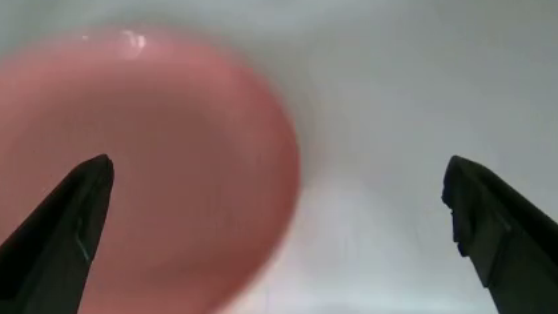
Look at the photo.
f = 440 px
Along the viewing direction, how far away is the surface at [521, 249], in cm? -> About 9.0 centimetres.
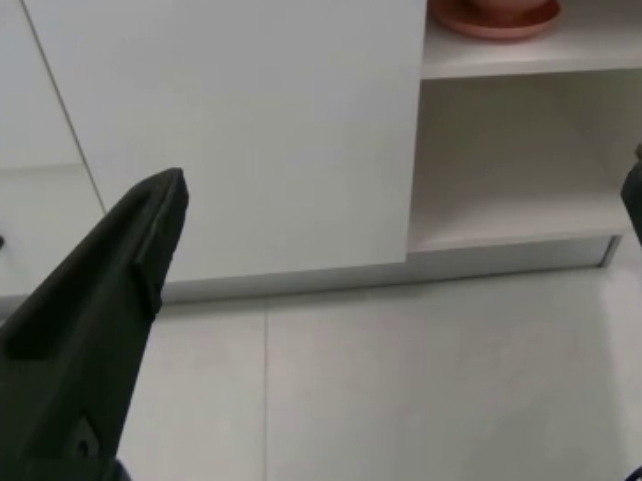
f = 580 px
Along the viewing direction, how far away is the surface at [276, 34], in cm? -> About 57.1 centimetres.
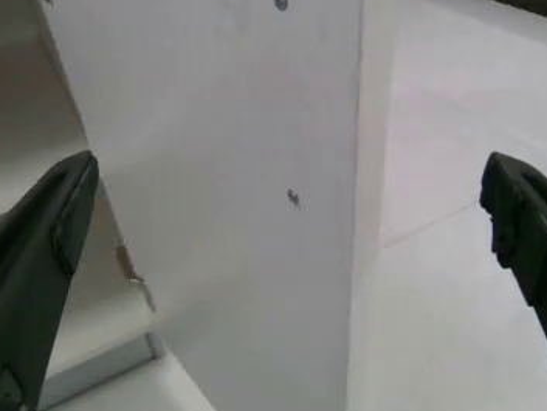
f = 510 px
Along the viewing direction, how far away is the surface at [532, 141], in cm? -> About 115.6 centimetres.
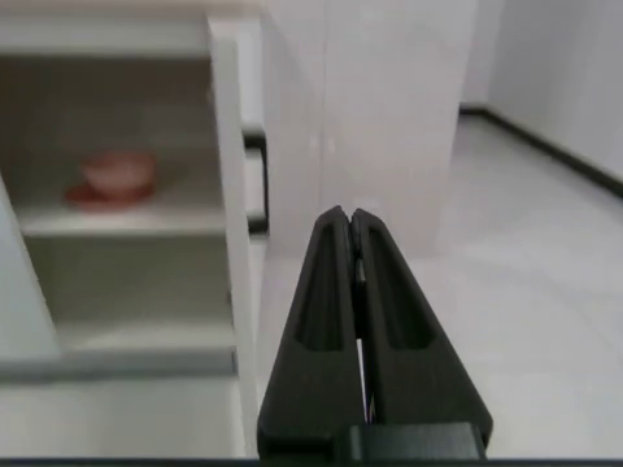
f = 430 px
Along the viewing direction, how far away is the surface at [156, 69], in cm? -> About 103.7 centimetres.
